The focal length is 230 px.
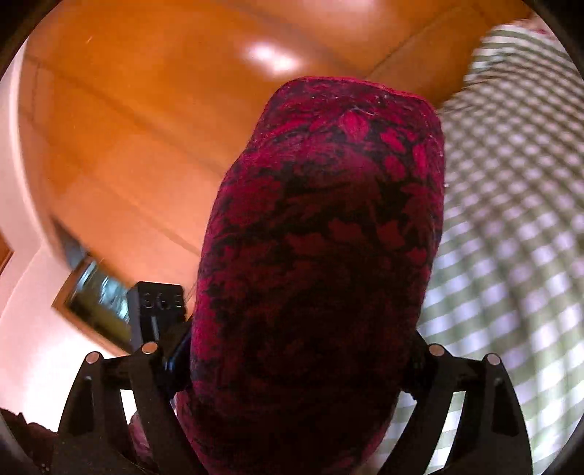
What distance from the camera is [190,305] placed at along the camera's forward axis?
3.740 feet

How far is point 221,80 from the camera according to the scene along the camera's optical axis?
377mm

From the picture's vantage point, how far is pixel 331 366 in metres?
0.060

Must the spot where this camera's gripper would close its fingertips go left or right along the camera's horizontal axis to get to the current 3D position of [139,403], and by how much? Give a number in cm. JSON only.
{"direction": "left", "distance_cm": 4.7}

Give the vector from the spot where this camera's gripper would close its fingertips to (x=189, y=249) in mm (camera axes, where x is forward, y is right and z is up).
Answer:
(674, -394, 24)

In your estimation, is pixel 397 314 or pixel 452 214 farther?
pixel 452 214

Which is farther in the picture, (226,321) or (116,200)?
(116,200)

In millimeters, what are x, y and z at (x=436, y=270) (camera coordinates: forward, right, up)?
(158, 120, -21)

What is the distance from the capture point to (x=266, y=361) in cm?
6.1

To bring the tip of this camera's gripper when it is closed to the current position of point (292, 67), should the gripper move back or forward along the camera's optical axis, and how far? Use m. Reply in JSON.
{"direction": "forward", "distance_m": 0.217}

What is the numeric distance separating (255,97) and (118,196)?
2.152ft

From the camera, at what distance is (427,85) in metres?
0.309

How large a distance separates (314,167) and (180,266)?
0.977m

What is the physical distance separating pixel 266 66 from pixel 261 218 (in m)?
0.456

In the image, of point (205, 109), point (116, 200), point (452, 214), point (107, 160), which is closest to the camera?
point (452, 214)

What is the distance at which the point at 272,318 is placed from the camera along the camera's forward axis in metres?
0.063

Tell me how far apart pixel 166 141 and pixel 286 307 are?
0.628m

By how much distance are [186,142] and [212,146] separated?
79 millimetres

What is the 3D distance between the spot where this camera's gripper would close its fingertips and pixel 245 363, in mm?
69

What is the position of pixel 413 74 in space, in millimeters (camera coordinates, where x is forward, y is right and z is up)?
(301, 243, 342)

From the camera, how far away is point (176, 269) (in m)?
0.923

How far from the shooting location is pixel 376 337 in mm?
62

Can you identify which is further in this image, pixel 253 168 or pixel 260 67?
pixel 260 67

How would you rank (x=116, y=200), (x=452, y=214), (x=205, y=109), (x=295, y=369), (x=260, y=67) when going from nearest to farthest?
1. (x=295, y=369)
2. (x=452, y=214)
3. (x=260, y=67)
4. (x=205, y=109)
5. (x=116, y=200)

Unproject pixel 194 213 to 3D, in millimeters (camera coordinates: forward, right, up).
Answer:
(670, -312, 104)

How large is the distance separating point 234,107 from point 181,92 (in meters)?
0.147

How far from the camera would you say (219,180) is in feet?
1.881
